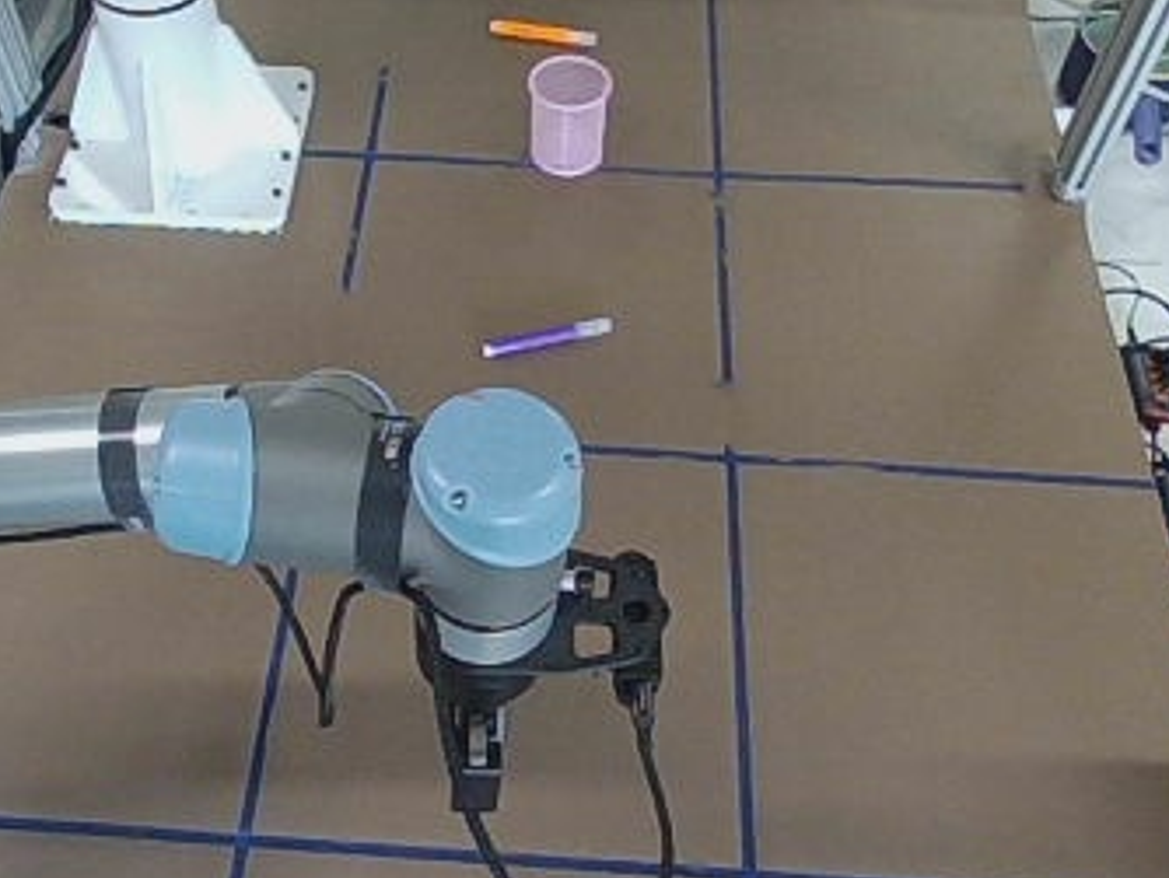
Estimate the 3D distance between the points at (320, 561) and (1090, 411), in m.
0.963
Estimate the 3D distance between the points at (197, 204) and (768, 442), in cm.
66.7
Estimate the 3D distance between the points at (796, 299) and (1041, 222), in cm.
30.7
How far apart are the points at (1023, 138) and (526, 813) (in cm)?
100.6
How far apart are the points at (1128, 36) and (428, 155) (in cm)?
73.5
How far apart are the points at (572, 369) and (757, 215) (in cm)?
31.0
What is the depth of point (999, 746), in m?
1.072
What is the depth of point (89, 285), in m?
1.366
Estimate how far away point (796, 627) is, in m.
1.139
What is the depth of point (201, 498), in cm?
57.8
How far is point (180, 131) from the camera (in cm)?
138.9
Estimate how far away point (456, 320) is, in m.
1.343
